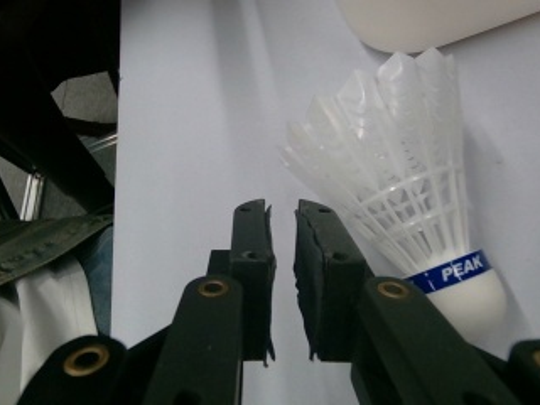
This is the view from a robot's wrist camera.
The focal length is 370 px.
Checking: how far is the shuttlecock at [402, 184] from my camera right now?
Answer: 9.3 centimetres.
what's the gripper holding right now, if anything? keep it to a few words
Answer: nothing, it's empty
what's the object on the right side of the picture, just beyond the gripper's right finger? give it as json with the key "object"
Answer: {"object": "shuttlecock"}
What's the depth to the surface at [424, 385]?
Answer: 4.9 centimetres.
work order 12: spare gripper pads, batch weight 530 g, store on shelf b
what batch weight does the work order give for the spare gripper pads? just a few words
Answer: 530 g
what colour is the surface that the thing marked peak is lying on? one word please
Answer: white
